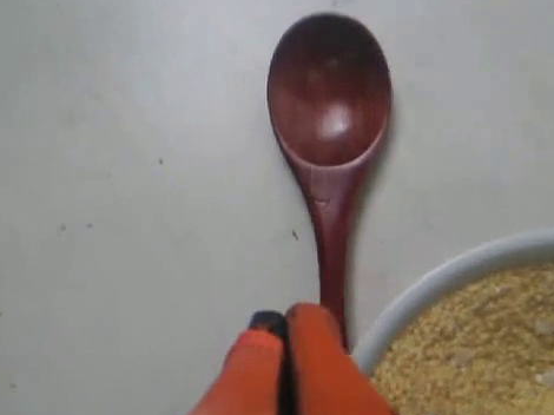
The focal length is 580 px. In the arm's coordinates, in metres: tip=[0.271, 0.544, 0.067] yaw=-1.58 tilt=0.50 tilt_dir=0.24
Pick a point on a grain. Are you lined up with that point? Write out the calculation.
Grain: pixel (531, 367)
Spot straight below the gripper: (310, 329)
Offset right in the image ≈ 0.064 m
Offset up in the image ≈ -0.007 m
Image right, in the arm's axes = (cos(yaw), sin(yaw)) = (cos(-1.58), sin(-1.58)) = (-0.009, -1.000)
Image up, in the arm's axes = (-sin(yaw), cos(yaw)) = (1.000, -0.009)
Move = offset right × image right + offset up × image up = 0.064 × (-0.009, -1.000) + (-0.007) × (1.000, -0.009) = (-0.008, -0.064) m
New position = tip + move = (0.271, 0.544) + (-0.008, -0.064) = (0.263, 0.480) m
Distance to move = √((-0.008)² + (-0.064)²) = 0.064 m
Lined up (within 0.02 m)? 0.064 ≥ 0.02, so no
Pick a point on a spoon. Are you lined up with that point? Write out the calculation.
Spoon: pixel (328, 78)
Spot straight below the gripper: (310, 329)
Offset right in the image ≈ 0.005 m
Offset up in the image ≈ 0.083 m
Image right, in the arm's axes = (cos(yaw), sin(yaw)) = (cos(-1.58), sin(-1.58)) = (-0.009, -1.000)
Image up, in the arm's axes = (-sin(yaw), cos(yaw)) = (1.000, -0.009)
Move = offset right × image right + offset up × image up = 0.005 × (-0.009, -1.000) + 0.083 × (1.000, -0.009) = (0.083, -0.006) m
New position = tip + move = (0.271, 0.544) + (0.083, -0.006) = (0.354, 0.538) m
Distance to move = √(0.083² + (-0.006)²) = 0.083 m
Lined up (within 0.02 m)? 0.083 ≥ 0.02, so no
